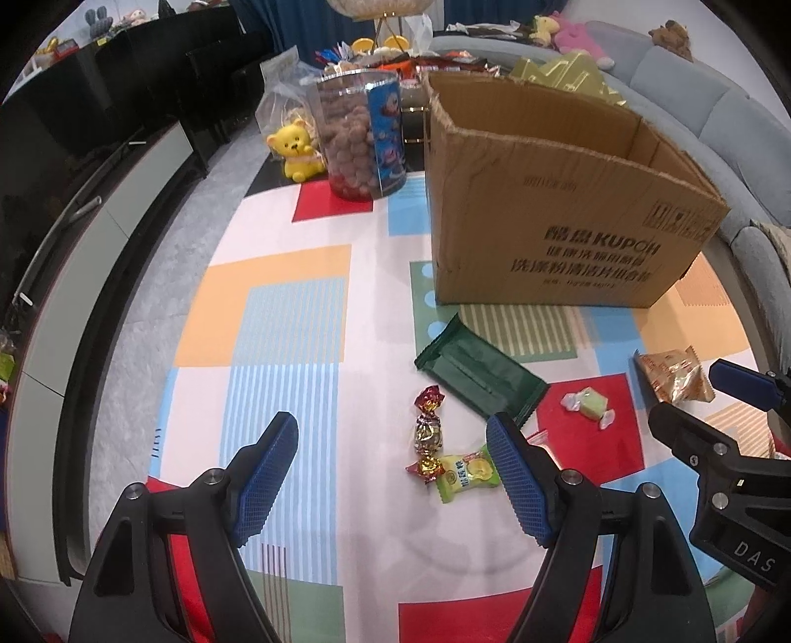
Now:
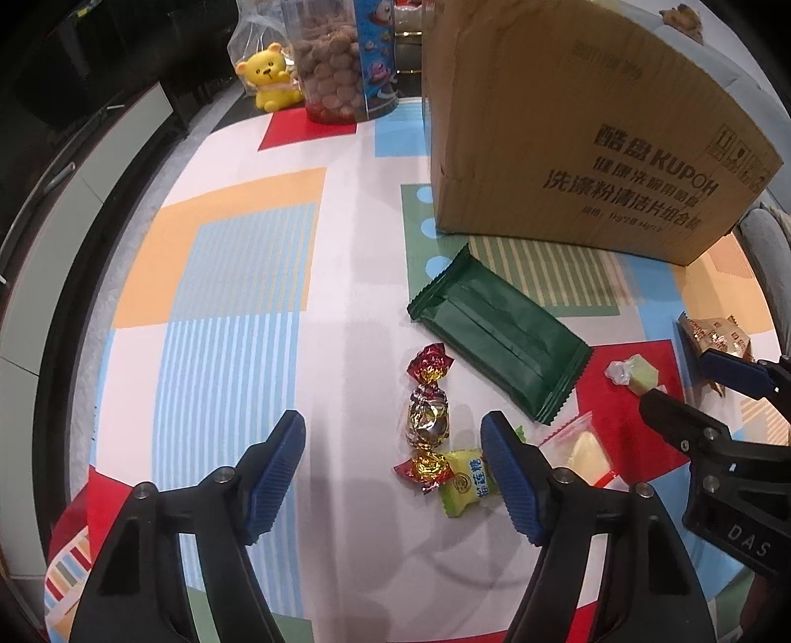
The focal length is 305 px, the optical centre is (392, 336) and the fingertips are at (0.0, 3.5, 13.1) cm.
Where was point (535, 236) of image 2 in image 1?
[511, 301]
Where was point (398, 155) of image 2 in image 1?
[407, 234]
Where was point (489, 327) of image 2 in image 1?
[470, 373]
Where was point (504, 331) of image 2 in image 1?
[481, 376]
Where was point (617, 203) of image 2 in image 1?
[571, 274]
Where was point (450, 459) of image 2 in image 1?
[442, 461]
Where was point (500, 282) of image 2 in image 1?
[479, 341]
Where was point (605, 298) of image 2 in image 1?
[565, 345]
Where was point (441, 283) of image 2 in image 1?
[438, 343]
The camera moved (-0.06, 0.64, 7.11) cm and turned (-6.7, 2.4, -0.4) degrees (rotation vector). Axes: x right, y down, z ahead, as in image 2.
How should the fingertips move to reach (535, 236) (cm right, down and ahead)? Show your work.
Same point in image 1: (511, 301)
Lens distortion: too large to triangulate
Estimated depth ≈ 16.7 cm
Right of the camera ≈ 8.9 cm
Down from the camera ≈ -6.2 cm
Offset = (right, down, depth) - fingertips = (8.9, -6.2, 16.7) - (0.0, 3.5, 13.1) = (8.9, -9.7, 3.6) cm
Is that point where the fingertips would close? no
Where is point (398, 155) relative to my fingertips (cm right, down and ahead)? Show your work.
Same point in image 1: (407, 234)
Lens distortion: too large to triangulate
Estimated depth ≈ 21.1 cm
Right of the camera ≈ 0.5 cm
Down from the camera ≈ -14.3 cm
Offset = (right, down, depth) - fingertips = (0.5, -14.3, 21.1) - (0.0, 3.5, 13.1) = (0.5, -17.8, 8.0) cm
Is that point where the fingertips would close? no
